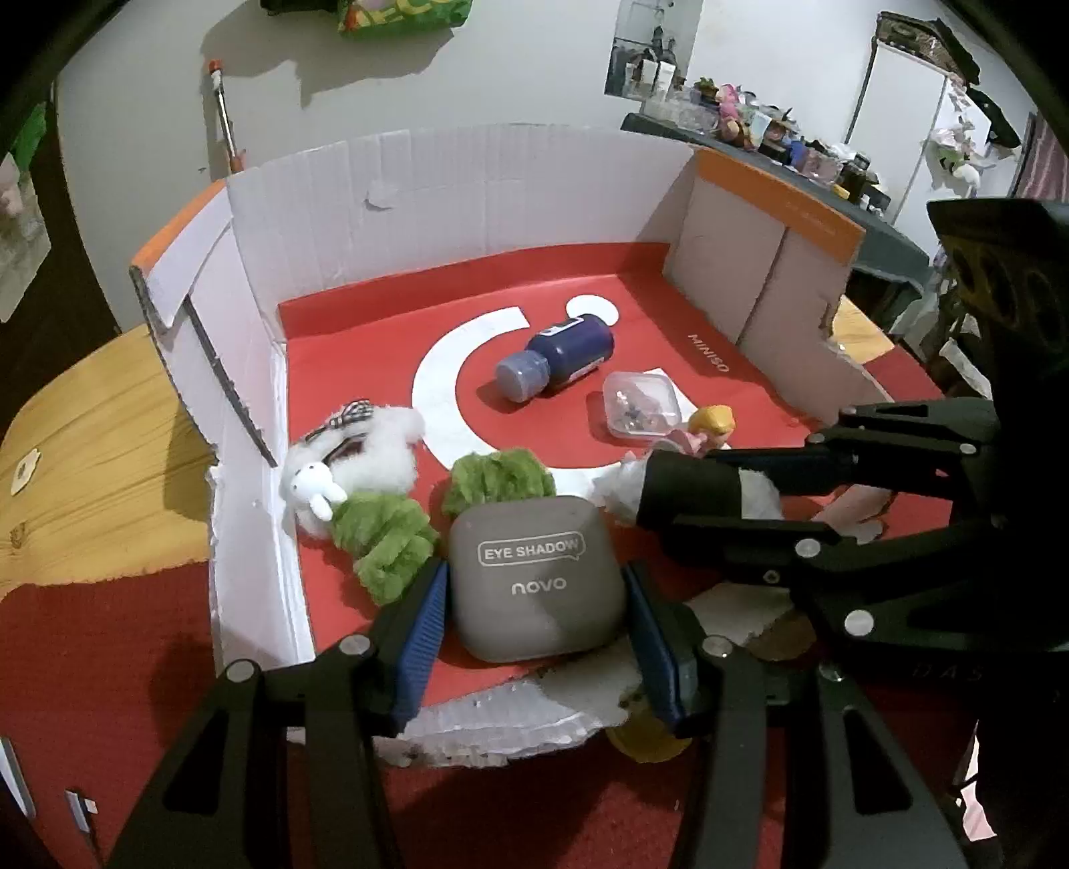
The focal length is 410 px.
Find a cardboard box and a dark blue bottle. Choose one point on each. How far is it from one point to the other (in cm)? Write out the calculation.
Cardboard box: pixel (528, 209), depth ~ 18.9 cm
Dark blue bottle: pixel (576, 345), depth ~ 16.9 cm
Offset across the image ~ 8.9 cm
Depth offset = 18.9 - 16.9 = 2.0 cm
Total distance = sqrt(offset across the image**2 + depth offset**2) = sqrt(8.9**2 + 2.0**2) = 9.1 cm
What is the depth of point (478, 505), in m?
0.114
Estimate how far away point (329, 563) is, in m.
0.124
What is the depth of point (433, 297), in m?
0.205
